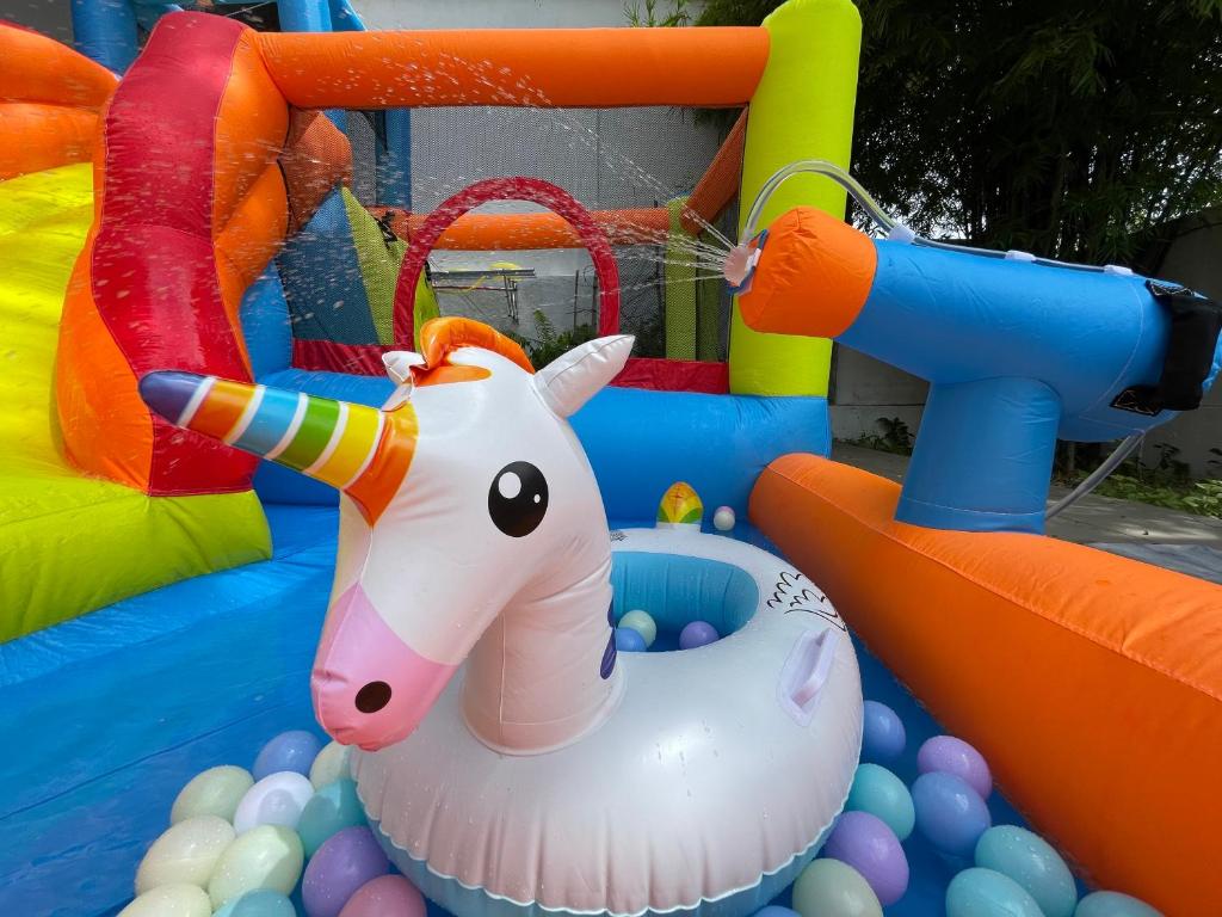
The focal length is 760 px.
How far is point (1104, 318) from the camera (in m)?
0.559
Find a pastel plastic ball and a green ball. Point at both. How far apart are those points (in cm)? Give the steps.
Pastel plastic ball: pixel (185, 854), depth: about 42.7 cm
Green ball: pixel (882, 799), depth: about 46.7 cm
Gap in the image plane: about 40.6 cm
Depth gap = 46.7 - 42.7 = 4.0 cm
Distance = sqrt(gap in the image plane^2 + depth gap^2) = sqrt(40.6^2 + 4.0^2) = 40.8 cm
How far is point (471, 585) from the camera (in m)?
0.336
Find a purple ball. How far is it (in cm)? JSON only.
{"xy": [870, 854], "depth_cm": 42.7}
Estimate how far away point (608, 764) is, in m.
0.387
